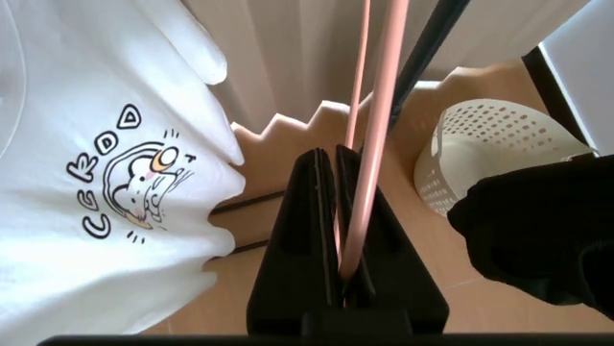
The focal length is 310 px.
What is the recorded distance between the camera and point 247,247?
1.23 metres

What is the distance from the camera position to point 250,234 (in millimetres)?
1236

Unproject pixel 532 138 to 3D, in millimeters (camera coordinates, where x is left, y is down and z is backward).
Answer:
(-836, -131, -1112)

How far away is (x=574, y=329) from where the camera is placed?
1113mm

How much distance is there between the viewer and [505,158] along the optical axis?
1220 mm

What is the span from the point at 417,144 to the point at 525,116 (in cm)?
42.0

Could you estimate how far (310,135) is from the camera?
136.8cm

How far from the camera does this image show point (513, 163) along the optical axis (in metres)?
1.19

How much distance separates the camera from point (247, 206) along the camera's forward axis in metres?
1.28

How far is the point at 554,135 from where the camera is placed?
104.9 centimetres

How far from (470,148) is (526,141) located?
198 millimetres

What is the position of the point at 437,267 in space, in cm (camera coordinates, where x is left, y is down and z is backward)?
(-53.1, 36.5, -121.3)

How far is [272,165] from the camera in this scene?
1328mm

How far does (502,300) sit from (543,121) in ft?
2.21

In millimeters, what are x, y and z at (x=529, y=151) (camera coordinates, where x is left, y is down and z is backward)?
(-843, -88, -1141)
